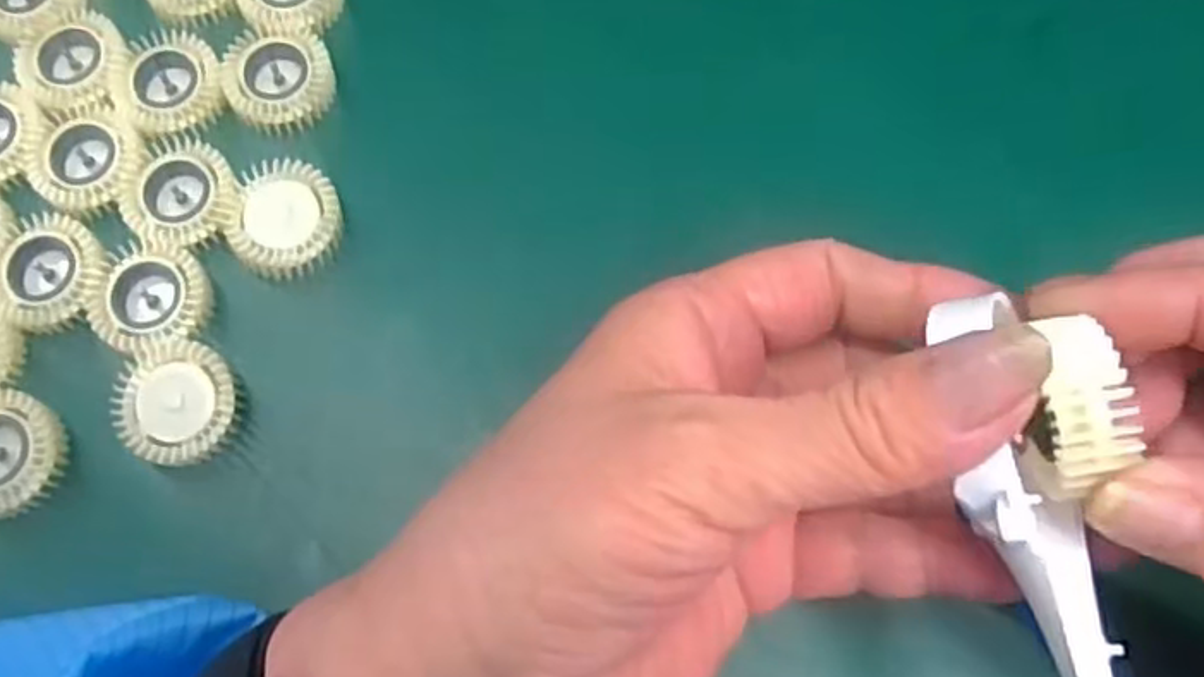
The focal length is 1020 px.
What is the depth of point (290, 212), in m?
0.278
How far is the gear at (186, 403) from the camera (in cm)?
26.9
